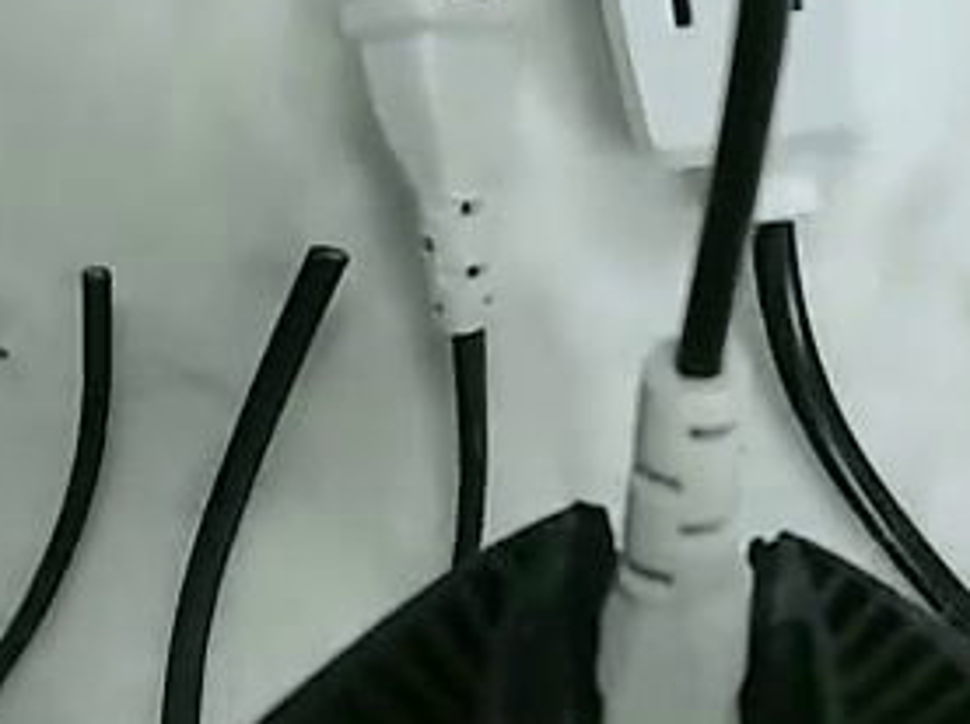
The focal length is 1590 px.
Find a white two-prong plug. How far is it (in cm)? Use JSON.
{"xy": [439, 43], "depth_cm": 17.3}
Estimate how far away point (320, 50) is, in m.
0.196
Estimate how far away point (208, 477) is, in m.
0.206
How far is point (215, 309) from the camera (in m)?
0.203
